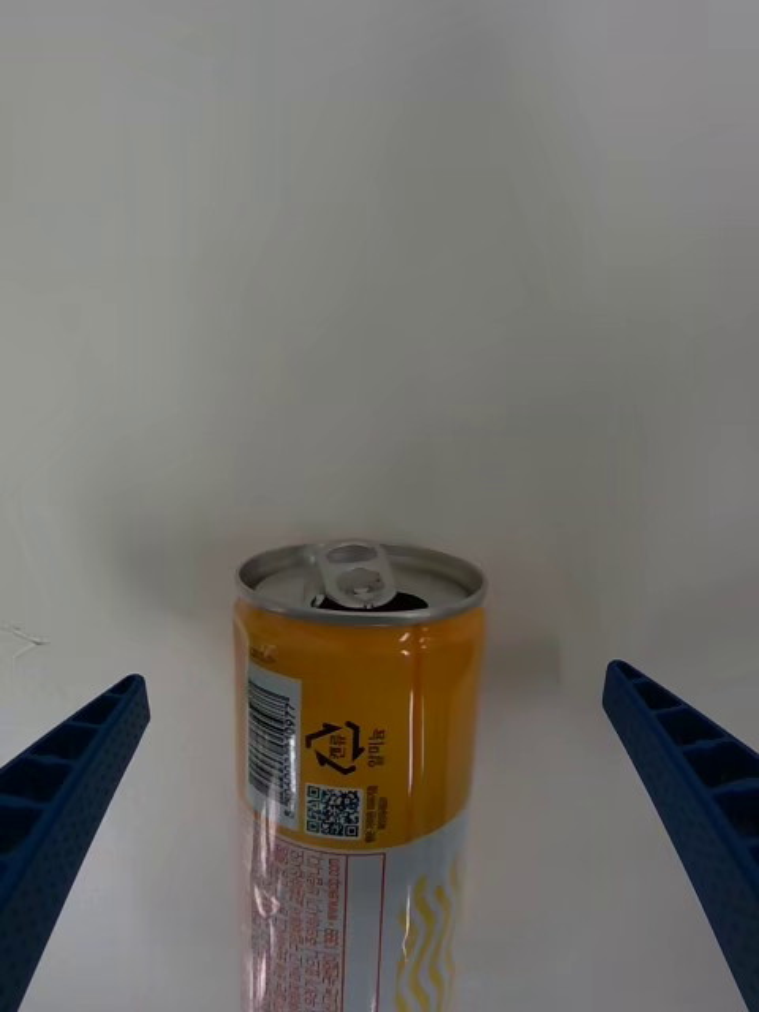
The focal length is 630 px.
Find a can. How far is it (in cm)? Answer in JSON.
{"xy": [356, 701], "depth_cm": 10.8}
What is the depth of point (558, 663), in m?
0.15
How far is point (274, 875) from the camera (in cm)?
12.0
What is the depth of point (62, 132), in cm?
15.5
